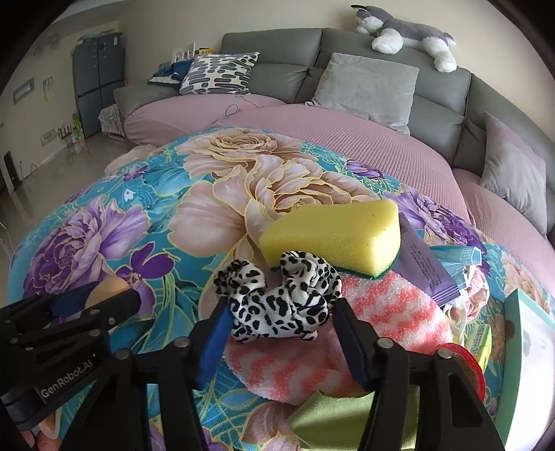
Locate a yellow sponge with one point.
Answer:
(333, 239)

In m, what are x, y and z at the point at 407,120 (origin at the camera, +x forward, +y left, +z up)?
(0.581, -0.457, 0.452)

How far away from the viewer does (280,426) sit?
96 mm

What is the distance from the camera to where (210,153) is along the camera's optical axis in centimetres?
30.1

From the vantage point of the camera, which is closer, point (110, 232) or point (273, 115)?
point (110, 232)

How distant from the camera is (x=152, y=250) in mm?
174

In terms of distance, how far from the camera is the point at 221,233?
0.20m

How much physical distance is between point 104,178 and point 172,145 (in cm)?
14.2

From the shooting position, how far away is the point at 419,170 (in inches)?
15.11

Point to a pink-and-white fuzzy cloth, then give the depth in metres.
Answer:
[389,312], 0.121 metres

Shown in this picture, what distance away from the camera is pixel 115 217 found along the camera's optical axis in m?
0.20

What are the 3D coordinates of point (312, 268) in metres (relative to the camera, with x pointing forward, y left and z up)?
(0.110, -0.016, -0.012)

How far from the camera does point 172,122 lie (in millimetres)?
634

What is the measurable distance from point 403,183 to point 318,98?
56.5 centimetres

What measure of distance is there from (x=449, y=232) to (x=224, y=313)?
311mm

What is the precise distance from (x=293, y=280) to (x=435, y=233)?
9.38 inches

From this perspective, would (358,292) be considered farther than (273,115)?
No

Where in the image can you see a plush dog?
(406, 35)

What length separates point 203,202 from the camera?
0.22 metres

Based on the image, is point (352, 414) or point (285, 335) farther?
point (285, 335)

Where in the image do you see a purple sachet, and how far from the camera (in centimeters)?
(423, 271), 13.0 centimeters

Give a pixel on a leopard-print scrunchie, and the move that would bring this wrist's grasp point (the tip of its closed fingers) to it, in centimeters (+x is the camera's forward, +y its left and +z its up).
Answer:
(278, 302), offset (-2.7, 0.3, 0.8)
